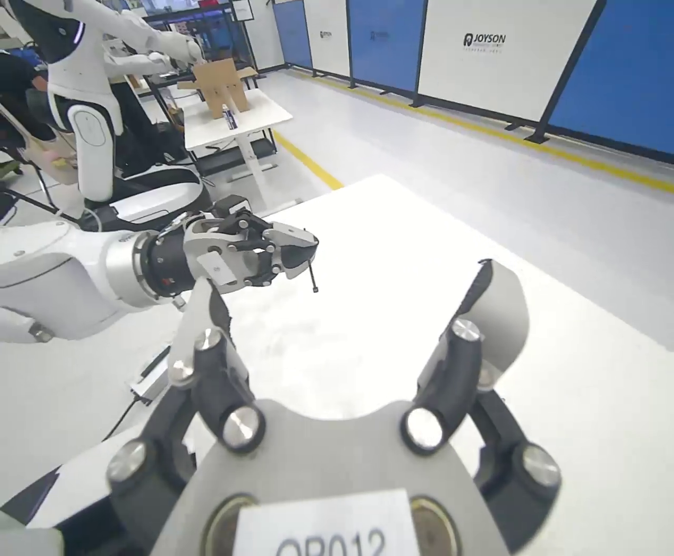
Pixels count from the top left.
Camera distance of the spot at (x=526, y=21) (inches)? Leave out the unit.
59.3

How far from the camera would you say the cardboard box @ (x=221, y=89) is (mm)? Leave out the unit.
1204

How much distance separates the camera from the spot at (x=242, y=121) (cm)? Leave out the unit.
117.1

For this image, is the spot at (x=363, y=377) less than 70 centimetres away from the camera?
yes

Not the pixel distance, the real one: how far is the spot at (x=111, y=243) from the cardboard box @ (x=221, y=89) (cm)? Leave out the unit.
140.0

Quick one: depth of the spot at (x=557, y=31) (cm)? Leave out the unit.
141.6

